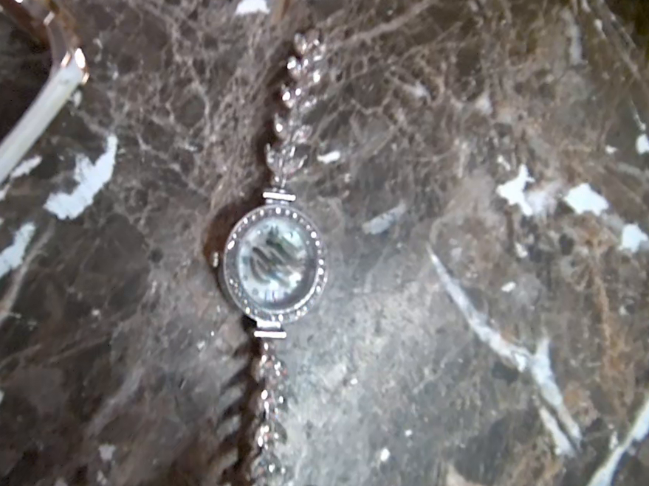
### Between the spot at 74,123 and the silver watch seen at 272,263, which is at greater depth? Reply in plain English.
In this photo, of the spot at 74,123 and the silver watch seen at 272,263, the more distant one is the silver watch seen at 272,263.

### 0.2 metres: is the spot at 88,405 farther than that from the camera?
No.

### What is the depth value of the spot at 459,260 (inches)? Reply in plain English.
The spot at 459,260 sits 5.8 inches from the camera.

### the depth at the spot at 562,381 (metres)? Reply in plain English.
Measured from the camera, the spot at 562,381 is 0.162 metres away.

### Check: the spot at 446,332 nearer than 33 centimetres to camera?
Yes.

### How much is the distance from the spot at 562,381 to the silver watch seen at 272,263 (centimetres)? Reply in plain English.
The spot at 562,381 and the silver watch seen at 272,263 are 9.4 centimetres apart.

